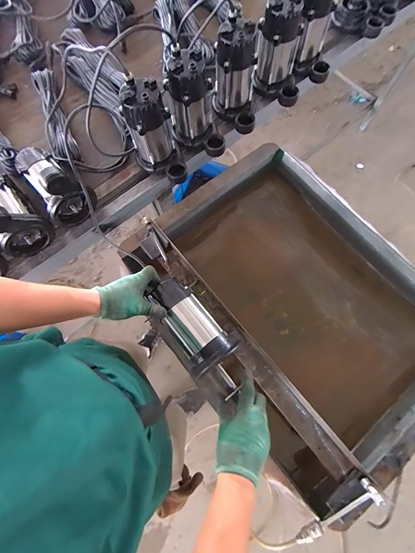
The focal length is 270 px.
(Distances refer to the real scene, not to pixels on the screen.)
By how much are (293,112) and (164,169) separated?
144.0 cm

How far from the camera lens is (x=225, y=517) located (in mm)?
371

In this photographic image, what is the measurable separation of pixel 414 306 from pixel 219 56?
2.616 ft

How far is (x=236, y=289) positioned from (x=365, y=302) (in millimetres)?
373

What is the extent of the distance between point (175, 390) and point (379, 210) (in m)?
1.50

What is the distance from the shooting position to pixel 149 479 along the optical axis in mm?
357

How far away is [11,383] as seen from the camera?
255 mm

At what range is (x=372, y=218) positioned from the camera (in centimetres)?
153.4

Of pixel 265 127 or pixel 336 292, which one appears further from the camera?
pixel 265 127

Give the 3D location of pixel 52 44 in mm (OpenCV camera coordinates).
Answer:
(-479, -719, 823)

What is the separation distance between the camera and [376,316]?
743mm

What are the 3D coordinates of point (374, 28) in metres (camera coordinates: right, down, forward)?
(0.514, -0.764, 0.819)

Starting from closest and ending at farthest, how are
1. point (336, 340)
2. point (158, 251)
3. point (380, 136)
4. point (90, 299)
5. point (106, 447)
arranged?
point (106, 447), point (90, 299), point (158, 251), point (336, 340), point (380, 136)

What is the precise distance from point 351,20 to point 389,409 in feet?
3.75

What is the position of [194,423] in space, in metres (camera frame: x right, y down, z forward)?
(-0.060, 0.695, 1.259)

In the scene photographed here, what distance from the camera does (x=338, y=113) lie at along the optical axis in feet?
5.81

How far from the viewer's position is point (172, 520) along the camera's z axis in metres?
1.15

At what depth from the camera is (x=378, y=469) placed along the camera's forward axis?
53.4 centimetres

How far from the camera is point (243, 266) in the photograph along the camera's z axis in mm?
849

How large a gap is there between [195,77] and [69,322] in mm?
1025

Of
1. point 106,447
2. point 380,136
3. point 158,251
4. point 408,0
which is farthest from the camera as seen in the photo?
point 380,136

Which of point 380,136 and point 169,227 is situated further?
point 380,136

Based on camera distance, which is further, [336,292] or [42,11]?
[42,11]
